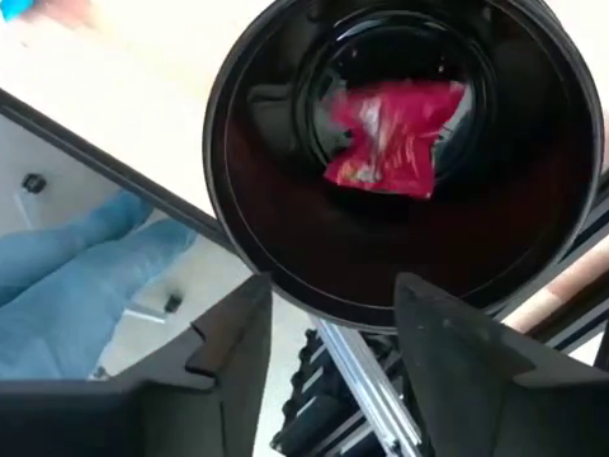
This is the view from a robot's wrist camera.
**Question:** what depth is the red crinkly packet at [390, 137] at
(Unit: centimeters) A rough figure will do. Just the number.
**Answer:** 24

**Question:** Depth reading at the round black plastic basket at [561, 202] in centimeters? A rough figure will do. Just the number.
**Answer:** 16

**Question:** Say how far the red crinkly packet at [390, 137] is from the point at [94, 135]. (Unit: centimeters) A rough figure will do. Just the number.
**Answer:** 22

**Question:** Where along the depth axis is the point at [300, 409], counting from the camera in centimeters? A rough figure will do. Just the number.
**Answer:** 47

**Question:** The point at [187, 98] from the round black plastic basket at [561, 202], distance in centimeters? A rough figure will do. Just the number.
**Answer:** 23

**Question:** Tell me the distance from the camera to the point at [197, 139]. (Unit: centimeters) A rough figure will do. Just the number.
**Answer:** 29

**Question:** The point at [61, 18] and the point at [94, 135]: which one is nearer to the camera?
**Answer:** point at [61, 18]

**Question:** the depth at the point at [197, 59] in centimeters? A rough figure will do. Just the number.
**Answer:** 27

